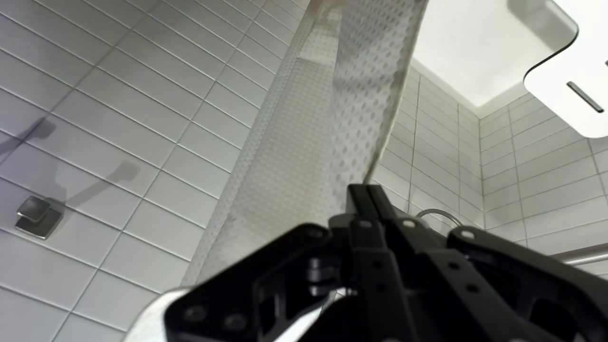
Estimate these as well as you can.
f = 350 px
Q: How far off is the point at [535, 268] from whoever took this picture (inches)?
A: 4.0 inches.
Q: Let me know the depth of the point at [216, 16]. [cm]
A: 101.2 centimeters.
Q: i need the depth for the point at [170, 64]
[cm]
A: 85.0 centimeters.
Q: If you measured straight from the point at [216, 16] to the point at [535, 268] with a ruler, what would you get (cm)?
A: 107.7 centimeters.
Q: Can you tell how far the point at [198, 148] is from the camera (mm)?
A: 788 millimeters.
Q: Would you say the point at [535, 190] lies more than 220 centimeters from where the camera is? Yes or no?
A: No.
